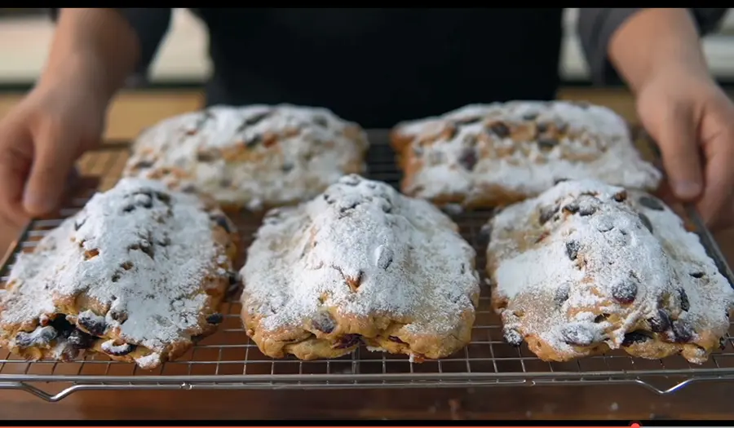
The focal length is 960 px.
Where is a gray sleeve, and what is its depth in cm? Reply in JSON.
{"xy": [607, 27], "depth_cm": 72.6}
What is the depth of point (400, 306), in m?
0.540
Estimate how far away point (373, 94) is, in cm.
78.0
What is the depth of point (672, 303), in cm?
53.5
